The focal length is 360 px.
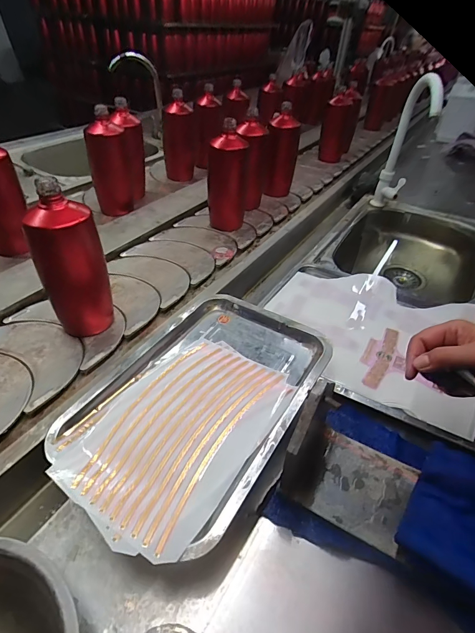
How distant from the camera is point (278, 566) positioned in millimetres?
329

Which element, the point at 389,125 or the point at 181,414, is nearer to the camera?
the point at 181,414

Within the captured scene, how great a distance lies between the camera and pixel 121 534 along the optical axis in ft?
0.951

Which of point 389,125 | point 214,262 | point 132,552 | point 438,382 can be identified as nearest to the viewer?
point 132,552

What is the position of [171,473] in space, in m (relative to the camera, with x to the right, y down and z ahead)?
(-0.062, 0.148, 0.339)

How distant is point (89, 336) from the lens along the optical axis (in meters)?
0.509

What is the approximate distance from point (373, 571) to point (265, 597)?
0.334ft

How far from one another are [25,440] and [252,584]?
0.862 ft

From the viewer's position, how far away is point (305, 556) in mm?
336

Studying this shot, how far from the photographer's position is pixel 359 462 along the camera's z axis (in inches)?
15.62

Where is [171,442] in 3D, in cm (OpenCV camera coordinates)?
(-6.7, 12.7, 36.3)

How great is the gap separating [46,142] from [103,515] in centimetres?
131.3

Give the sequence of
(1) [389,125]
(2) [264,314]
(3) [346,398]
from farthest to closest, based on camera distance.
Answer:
1. (1) [389,125]
2. (2) [264,314]
3. (3) [346,398]

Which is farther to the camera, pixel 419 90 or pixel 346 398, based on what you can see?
pixel 419 90

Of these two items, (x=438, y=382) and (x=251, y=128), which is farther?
(x=251, y=128)

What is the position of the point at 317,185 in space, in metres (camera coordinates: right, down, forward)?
(0.226, -0.371, 1.016)

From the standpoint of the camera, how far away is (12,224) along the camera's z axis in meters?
0.652

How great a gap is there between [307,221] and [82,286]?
22.56 inches

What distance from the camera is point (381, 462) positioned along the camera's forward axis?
397 mm

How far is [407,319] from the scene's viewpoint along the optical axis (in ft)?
1.985

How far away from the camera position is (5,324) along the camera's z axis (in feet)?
1.709

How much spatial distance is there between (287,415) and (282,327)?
0.144 m

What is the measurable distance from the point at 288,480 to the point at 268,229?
1.806ft
